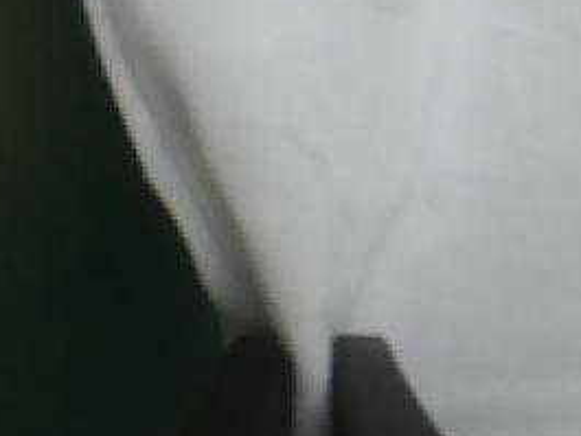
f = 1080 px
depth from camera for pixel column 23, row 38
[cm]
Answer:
Close to 18 cm.
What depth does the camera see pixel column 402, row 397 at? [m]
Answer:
0.10 m or so.
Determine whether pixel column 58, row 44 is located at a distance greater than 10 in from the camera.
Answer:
no
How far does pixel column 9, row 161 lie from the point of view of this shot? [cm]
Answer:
Maybe 19 cm.
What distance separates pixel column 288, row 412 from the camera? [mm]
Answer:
I'd estimate 101 mm.
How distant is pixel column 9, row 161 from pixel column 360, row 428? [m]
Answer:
approx 0.12 m
